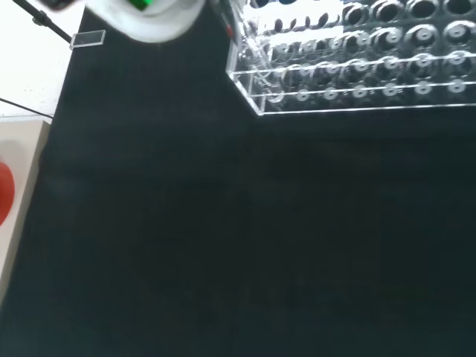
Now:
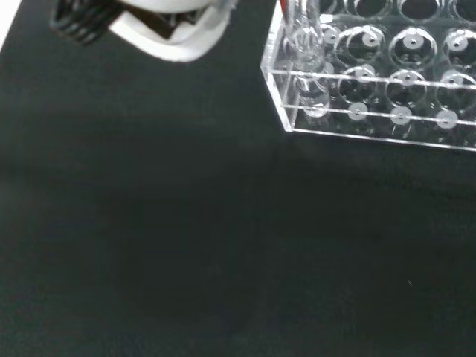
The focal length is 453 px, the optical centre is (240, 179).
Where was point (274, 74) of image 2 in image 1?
[236, 75]
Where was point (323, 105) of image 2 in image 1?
[279, 93]
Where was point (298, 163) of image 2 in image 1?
[268, 135]
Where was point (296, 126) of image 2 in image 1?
[265, 110]
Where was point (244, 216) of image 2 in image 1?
[235, 175]
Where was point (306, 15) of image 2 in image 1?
[246, 37]
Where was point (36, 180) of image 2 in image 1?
[96, 173]
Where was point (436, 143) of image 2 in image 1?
[355, 108]
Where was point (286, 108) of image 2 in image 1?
[253, 98]
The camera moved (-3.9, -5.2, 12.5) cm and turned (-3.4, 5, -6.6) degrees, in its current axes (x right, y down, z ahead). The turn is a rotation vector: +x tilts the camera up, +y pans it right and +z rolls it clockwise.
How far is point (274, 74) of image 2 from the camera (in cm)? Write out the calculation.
Match in image 1: (236, 75)
Lens distortion: small
Corrected for the turn = (236, 75) rotated by (3.4, -5, 6.6) degrees = (210, 44)
Disparity in x = 210 - 274 = -64 px
Pixels from centre = 210 - 240 = -30 px
Depth = (focal length * move right - pixels from centre * move ahead) / disparity = (453 * (-3.9) - (-30) * 12.5) / (-64) = (-1766.7 - (-375)) / (-64) = -1391.7 / (-64) = 21.7 cm
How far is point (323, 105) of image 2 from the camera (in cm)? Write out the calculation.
Match in image 1: (279, 93)
Lens distortion: small
Corrected for the turn = (279, 93) rotated by (3.4, -5, 6.6) degrees = (251, 68)
Disparity in x = 251 - 323 = -72 px
Pixels from centre = 251 - 240 = 11 px
Depth = (focal length * move right - pixels from centre * move ahead) / disparity = (453 * (-3.9) - 11 * 12.5) / (-72) = (-1766.7 - 137.5) / (-72) = -1904.2 / (-72) = 26.4 cm
